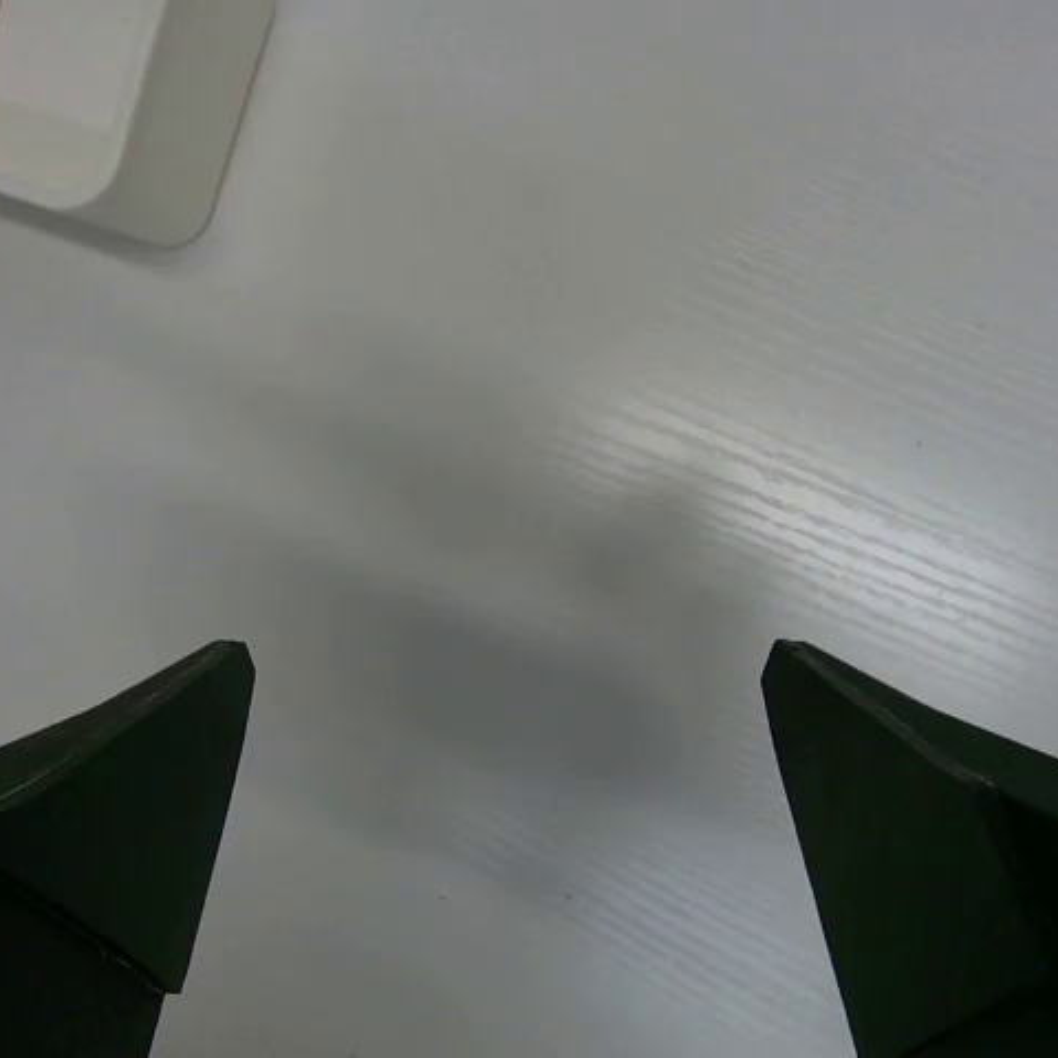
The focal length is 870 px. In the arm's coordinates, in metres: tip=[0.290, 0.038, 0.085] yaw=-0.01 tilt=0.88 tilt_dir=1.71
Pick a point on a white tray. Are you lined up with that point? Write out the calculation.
White tray: pixel (91, 111)
Going straight down, the gripper lands at: (567, 619)
Gap right in the image ≈ -0.146 m
Gap up in the image ≈ 0.156 m
Image right, in the arm's axes = (cos(yaw), sin(yaw)) = (cos(-0.01), sin(-0.01)) = (1.000, -0.010)
Image up, in the arm's axes = (-sin(yaw), cos(yaw)) = (0.010, 1.000)
Move = gap right × image right + gap up × image up = -0.146 × (1.000, -0.010) + 0.156 × (0.010, 1.000) = (-0.144, 0.157) m
New position = tip + move = (0.290, 0.038) + (-0.144, 0.157) = (0.146, 0.195) m
Distance to move = √((-0.144)² + 0.157²) = 0.213 m
Lined up (within 0.02 m)? 0.213 ≥ 0.02, so no
